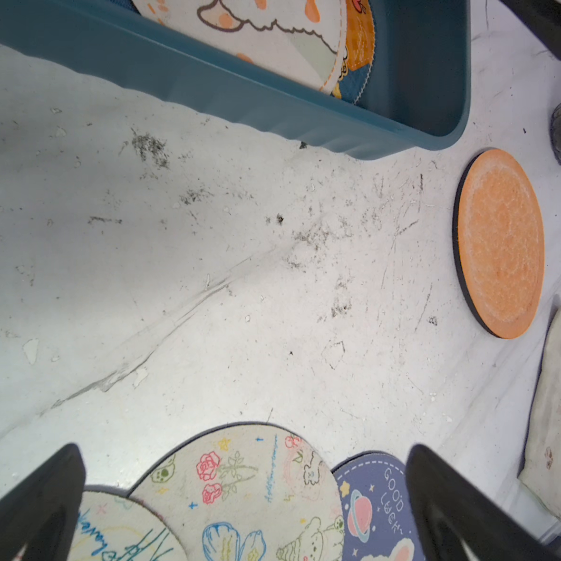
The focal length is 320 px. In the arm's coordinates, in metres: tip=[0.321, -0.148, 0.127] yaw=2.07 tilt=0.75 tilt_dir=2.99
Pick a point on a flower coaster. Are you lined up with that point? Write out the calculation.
Flower coaster: at (246, 493)
Spot straight below the gripper: (162, 390)
Error right in the picture ~ 0.057 m
Error up in the picture ~ -0.069 m
Picture right, in the arm's axes = (cos(yaw), sin(yaw)) = (cos(2.07), sin(2.07)) = (-0.479, 0.878)
Picture up, in the arm's axes = (-sin(yaw), cos(yaw)) = (-0.878, -0.479)
Move = error right * picture right + error up * picture up = 0.057 * (-0.479, 0.878) + (-0.069) * (-0.878, -0.479) = (0.033, 0.083) m
Target = tip + move = (0.321, -0.148) + (0.033, 0.083) = (0.354, -0.065) m
Distance to move = sqrt(0.033**2 + 0.083**2) = 0.089 m
Lined up (within 0.02 m)? 0.089 >= 0.02, so no
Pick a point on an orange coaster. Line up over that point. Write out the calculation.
Orange coaster: at (502, 241)
Spot straight below the gripper: (162, 390)
Error right in the picture ~ 0.409 m
Error up in the picture ~ 0.125 m
Picture right, in the arm's axes = (cos(yaw), sin(yaw)) = (cos(2.07), sin(2.07)) = (-0.479, 0.878)
Picture up, in the arm's axes = (-sin(yaw), cos(yaw)) = (-0.878, -0.479)
Move = error right * picture right + error up * picture up = 0.409 * (-0.479, 0.878) + 0.125 * (-0.878, -0.479) = (-0.306, 0.299) m
Target = tip + move = (0.321, -0.148) + (-0.306, 0.299) = (0.015, 0.151) m
Distance to move = sqrt((-0.306)**2 + 0.299**2) = 0.428 m
Lined up before moving (within 0.02 m)? 0.428 >= 0.02, so no
